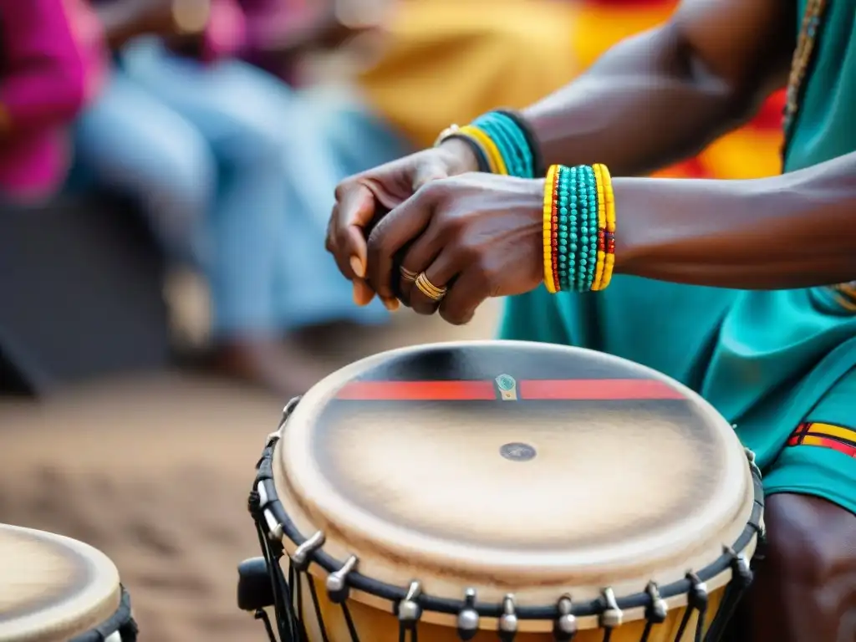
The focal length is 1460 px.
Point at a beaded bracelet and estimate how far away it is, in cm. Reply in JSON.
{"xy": [578, 227], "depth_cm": 91.0}
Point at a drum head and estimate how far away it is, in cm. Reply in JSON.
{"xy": [514, 468], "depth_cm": 86.7}
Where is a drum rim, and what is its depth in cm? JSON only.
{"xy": [394, 595], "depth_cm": 79.8}
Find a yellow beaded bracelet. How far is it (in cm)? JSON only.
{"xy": [548, 230], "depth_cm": 91.6}
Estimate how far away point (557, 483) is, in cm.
85.4
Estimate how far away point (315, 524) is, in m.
0.834
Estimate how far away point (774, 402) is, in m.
0.997
